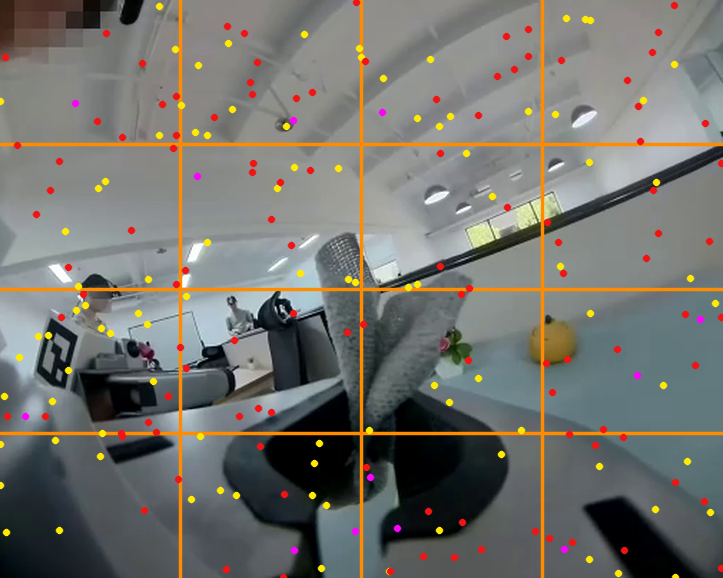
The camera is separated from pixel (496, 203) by 4.79m.
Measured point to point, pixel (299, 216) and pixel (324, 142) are 1.30m apart.
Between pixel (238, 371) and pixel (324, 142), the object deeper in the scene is pixel (324, 142).
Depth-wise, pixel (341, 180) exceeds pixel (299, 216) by 0.77m.
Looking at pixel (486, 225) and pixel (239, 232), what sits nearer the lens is pixel (239, 232).
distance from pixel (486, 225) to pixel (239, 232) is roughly 5.64m
